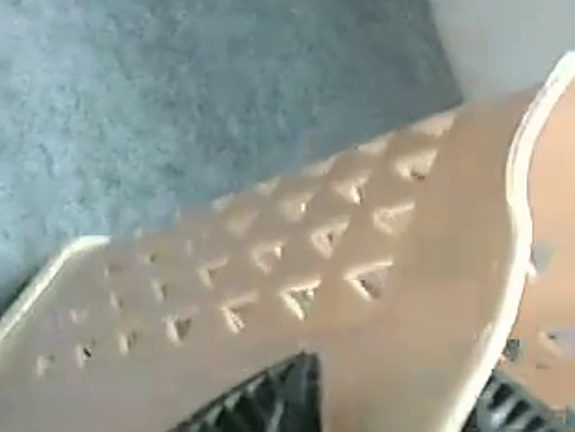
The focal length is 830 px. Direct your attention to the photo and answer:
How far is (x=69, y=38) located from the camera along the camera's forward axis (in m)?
0.31

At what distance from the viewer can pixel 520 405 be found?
112mm

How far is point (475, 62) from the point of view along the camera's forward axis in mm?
451

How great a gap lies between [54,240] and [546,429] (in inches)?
7.90

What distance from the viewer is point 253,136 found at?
0.35 m

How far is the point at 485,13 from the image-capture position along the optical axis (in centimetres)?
44.5

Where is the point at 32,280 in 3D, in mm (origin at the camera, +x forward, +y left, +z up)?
(256, 74, -19)

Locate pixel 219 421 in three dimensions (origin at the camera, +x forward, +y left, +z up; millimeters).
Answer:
(112, 9, -27)

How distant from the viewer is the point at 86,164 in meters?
0.29

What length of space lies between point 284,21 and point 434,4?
112 millimetres

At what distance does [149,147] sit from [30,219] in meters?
0.06

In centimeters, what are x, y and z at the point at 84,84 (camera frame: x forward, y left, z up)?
(30.4, 7.0, 4.6)

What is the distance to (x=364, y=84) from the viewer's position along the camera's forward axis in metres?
0.43

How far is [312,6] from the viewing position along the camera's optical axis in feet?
1.37

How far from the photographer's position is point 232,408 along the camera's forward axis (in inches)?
4.51
